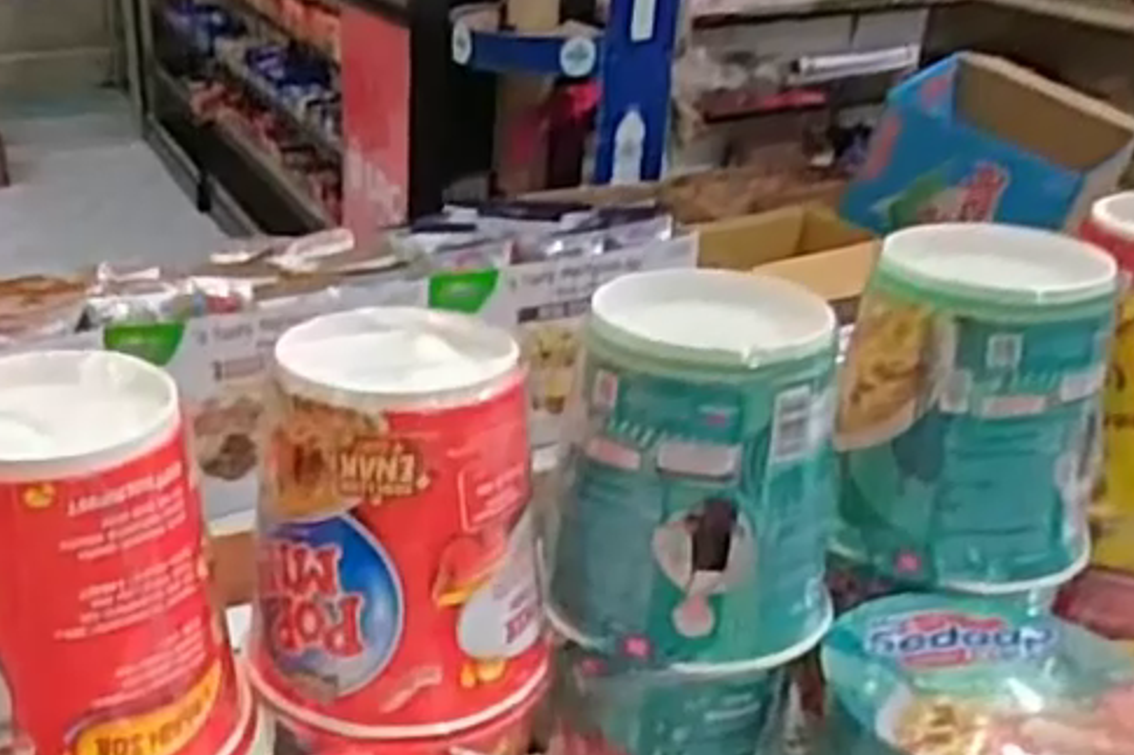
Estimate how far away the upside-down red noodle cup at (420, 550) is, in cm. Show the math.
Edge pixels: (395, 306), (395, 742)
Physical span ~ 13.9 cm
Span in pixels = 742 - 306 = 436 px
Focal length ~ 1310 px
Depth = focal length * physical span / span in pixels = 1310 * 13.9 / 436 = 41.8 cm
